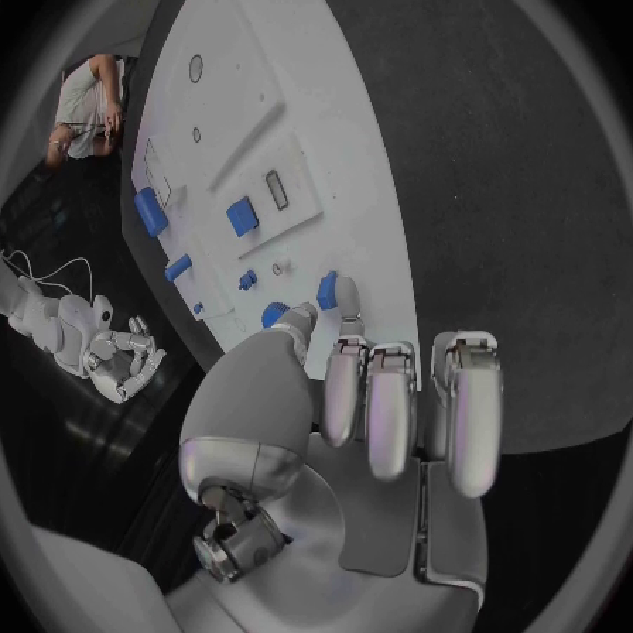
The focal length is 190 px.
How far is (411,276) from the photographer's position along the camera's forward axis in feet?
0.420

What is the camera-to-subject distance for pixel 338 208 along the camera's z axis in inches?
4.95

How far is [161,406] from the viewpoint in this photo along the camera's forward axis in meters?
1.077

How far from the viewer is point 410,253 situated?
0.120m

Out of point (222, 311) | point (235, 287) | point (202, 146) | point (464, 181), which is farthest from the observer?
point (222, 311)

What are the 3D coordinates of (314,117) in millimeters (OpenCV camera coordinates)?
(-2, -101, 99)

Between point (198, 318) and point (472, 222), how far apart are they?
1.331 ft

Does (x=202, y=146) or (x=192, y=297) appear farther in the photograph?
(x=192, y=297)

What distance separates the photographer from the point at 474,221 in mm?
90

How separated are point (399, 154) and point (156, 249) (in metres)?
0.478

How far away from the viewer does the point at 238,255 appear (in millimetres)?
191

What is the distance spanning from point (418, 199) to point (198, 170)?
19.5cm

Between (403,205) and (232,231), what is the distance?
154 millimetres

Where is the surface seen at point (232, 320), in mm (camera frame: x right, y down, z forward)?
(-135, 4, 294)

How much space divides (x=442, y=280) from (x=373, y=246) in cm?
5.4

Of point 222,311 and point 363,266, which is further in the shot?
point 222,311

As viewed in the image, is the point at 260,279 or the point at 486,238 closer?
the point at 486,238

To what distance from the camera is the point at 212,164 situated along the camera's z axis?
0.461ft

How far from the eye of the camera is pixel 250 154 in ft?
0.427

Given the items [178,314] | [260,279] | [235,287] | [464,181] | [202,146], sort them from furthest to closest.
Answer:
[178,314] → [235,287] → [260,279] → [202,146] → [464,181]

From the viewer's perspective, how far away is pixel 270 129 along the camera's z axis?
0.371 feet

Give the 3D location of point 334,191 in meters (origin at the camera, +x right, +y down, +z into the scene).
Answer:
(0.012, -0.068, 0.121)

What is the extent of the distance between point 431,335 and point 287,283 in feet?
0.451
